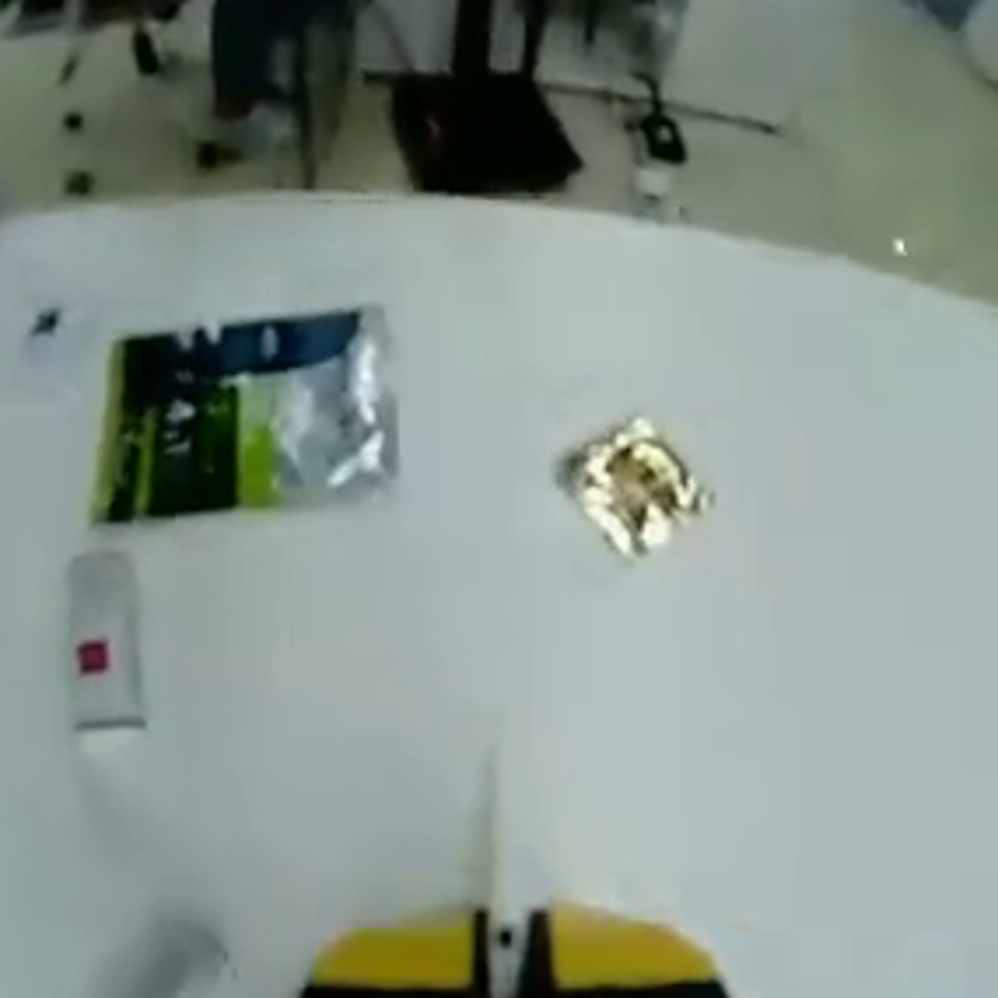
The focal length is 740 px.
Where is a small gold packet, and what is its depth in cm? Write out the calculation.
Pixel: (632, 484)
Edge pixels: (593, 437), (673, 535)
Size in the image = sqrt((673 - 593)^2 + (535 - 437)^2) = 127 px
Actual size: about 6.5 cm
Distance from the camera = focal length * actual size / size in the image = 740 * 6.5 / 127 = 37.9 cm
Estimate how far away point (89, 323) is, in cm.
36.6
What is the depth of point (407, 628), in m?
0.328
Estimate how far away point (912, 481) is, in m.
0.391
